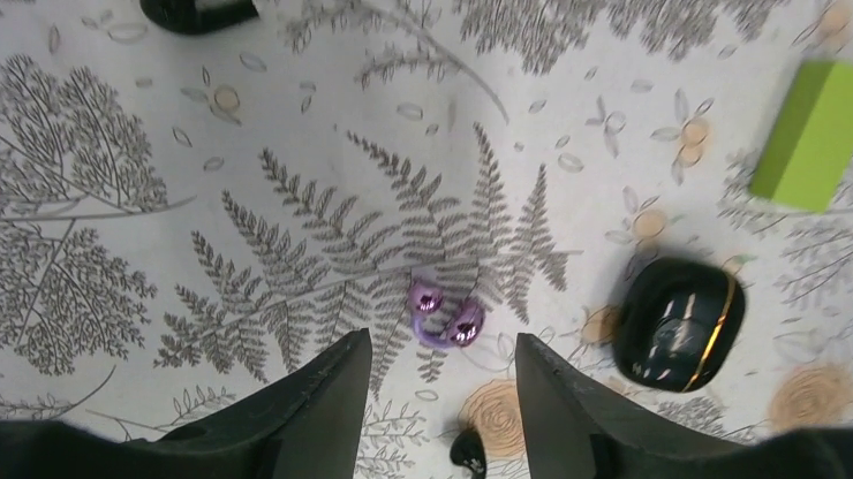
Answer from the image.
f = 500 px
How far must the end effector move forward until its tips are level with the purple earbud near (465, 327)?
2.7 centimetres
